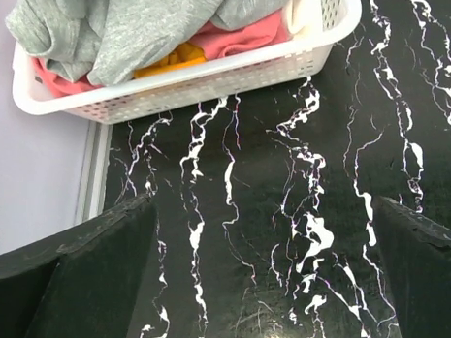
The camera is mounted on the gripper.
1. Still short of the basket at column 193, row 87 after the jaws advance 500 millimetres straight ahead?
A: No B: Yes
A
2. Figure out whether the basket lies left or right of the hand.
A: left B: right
A
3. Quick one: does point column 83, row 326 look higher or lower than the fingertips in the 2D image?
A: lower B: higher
A
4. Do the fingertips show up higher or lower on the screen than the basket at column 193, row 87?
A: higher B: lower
B
